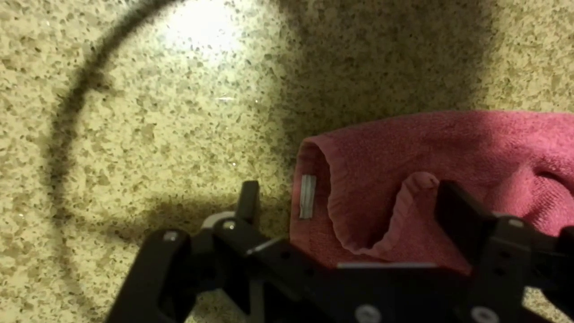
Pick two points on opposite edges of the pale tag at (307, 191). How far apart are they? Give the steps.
Physical span ≈ 3.0 cm
Endpoints: (305, 219), (309, 174)
Span in the image = sqrt((309 - 305)^2 + (219 - 174)^2) = 45 px
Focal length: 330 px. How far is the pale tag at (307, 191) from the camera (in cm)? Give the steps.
Depth = focal length * physical span / span in the image = 330 * 3.0 / 45 = 22.0 cm
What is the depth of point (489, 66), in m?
0.240
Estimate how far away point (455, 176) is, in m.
0.232
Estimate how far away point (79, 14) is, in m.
0.184
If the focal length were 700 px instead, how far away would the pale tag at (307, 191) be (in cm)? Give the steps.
Depth = focal length * physical span / span in the image = 700 * 3.0 / 45 = 46.7 cm
